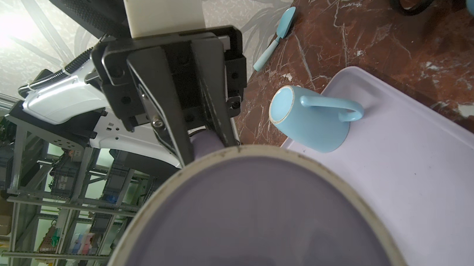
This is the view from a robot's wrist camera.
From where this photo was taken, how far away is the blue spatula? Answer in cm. 57.9 cm
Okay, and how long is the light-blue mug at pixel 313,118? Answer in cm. 12.4 cm
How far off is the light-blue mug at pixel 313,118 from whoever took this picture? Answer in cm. 27.7 cm
